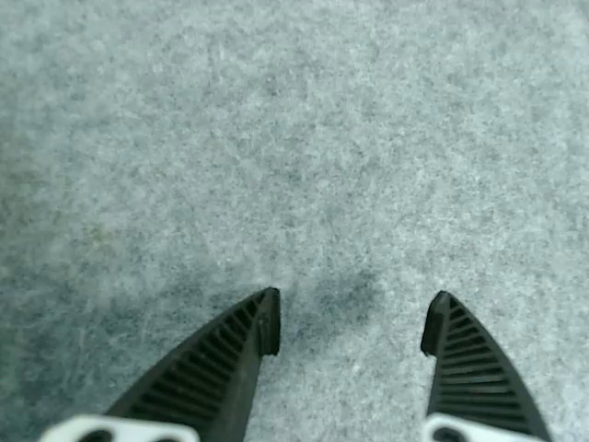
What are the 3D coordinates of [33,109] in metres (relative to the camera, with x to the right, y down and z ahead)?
(-0.091, -0.038, 0.140)

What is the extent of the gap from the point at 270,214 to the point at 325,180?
24 millimetres

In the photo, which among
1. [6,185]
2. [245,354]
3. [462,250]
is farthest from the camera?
[462,250]

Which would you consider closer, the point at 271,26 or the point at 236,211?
the point at 236,211

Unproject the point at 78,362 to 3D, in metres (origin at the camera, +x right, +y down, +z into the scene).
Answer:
(-0.067, 0.042, 0.124)

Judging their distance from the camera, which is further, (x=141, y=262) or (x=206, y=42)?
(x=206, y=42)

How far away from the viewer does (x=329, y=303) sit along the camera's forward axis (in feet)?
0.463

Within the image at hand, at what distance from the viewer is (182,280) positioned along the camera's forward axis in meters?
0.135

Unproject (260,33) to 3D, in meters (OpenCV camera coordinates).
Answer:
(-0.017, -0.074, 0.164)

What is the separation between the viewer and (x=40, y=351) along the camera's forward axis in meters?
0.122

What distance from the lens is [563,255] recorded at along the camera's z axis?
162 millimetres

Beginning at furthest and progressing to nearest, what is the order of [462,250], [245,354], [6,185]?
[462,250]
[6,185]
[245,354]

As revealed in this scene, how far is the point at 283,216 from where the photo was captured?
0.145 meters

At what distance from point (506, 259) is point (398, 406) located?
6.8 centimetres

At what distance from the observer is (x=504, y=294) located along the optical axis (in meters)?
0.154

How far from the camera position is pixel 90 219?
0.441ft

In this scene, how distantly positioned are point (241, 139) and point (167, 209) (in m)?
0.036

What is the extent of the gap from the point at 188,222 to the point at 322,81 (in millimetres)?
75

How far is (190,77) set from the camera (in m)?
0.153

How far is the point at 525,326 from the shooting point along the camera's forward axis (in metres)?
0.152

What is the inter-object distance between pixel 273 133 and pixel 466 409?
0.109 metres

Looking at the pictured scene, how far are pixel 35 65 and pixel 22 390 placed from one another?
0.349ft

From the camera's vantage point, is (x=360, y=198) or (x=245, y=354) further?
(x=360, y=198)
